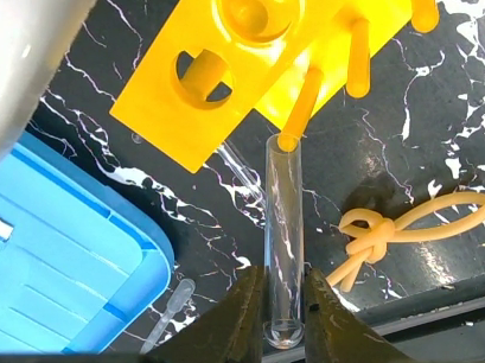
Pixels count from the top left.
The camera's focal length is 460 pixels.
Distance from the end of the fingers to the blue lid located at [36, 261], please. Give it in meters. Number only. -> 0.28
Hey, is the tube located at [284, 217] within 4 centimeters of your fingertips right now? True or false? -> true
